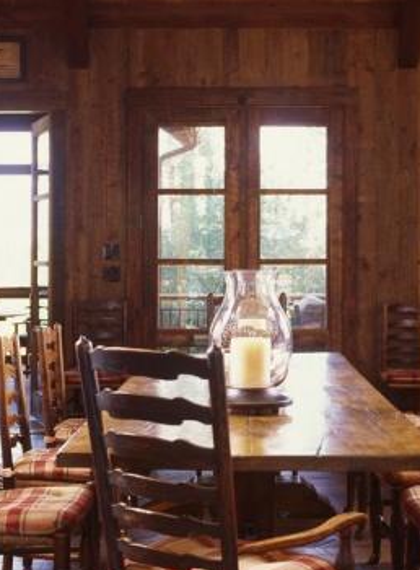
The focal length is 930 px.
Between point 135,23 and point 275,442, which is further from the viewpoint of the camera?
point 135,23

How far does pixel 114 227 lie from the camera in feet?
22.1

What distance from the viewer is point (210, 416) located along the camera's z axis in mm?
2114

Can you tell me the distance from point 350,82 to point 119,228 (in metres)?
1.99

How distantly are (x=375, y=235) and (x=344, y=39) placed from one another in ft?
4.72

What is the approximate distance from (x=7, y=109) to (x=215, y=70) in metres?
1.54

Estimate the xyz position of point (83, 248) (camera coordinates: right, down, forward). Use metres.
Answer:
(-0.91, -0.27, 6.76)

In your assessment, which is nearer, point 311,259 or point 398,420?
point 398,420

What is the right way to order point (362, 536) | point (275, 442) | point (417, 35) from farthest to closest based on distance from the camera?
1. point (417, 35)
2. point (362, 536)
3. point (275, 442)

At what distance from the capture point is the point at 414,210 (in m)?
6.68

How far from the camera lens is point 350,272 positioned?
22.1 ft

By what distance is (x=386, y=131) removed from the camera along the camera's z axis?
6.69 meters

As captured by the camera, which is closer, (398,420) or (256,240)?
(398,420)

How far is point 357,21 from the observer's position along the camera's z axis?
6603mm

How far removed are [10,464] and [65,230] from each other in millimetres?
3326

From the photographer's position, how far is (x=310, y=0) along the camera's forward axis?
21.6 ft

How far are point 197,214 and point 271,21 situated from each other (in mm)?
1489

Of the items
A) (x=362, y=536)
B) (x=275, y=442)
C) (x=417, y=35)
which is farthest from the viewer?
(x=417, y=35)

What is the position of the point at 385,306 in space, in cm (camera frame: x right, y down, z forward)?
(125, 16, 663)

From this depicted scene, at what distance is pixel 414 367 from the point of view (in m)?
6.59

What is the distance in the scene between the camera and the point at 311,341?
22.1 feet

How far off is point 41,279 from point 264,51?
2385mm

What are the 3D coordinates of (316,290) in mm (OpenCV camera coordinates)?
(777, 41, 6786)
